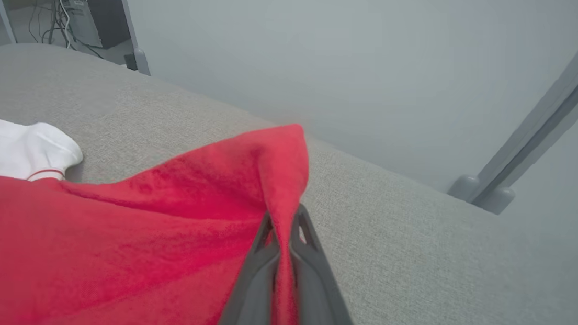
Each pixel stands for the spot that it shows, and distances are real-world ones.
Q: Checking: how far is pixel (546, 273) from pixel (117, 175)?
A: 0.404 m
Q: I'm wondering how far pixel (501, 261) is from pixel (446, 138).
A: 0.347 m
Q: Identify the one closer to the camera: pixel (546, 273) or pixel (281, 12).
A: Pixel (546, 273)
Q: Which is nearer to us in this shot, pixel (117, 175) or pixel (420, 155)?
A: Pixel (117, 175)
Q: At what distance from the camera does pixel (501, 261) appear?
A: 0.229 m
